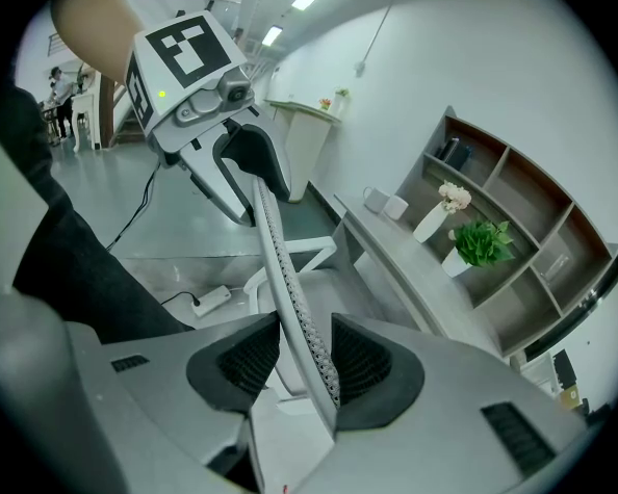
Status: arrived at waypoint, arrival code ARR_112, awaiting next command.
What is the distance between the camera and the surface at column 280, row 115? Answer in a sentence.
The camera is 49.6 in from the surface at column 280, row 115.
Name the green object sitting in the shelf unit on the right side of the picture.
a potted plant
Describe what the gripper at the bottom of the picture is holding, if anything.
It is holding a long, thin, light-grey strip with a braided-looking texture.
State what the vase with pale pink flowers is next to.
The vase with pale pink flowers is next to a green potted plant.
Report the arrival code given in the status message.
ARR_112
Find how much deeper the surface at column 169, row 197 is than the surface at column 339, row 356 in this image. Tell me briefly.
Roughly 29.9 in farther from the camera.
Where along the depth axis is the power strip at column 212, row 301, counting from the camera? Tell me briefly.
30.5 in or so.
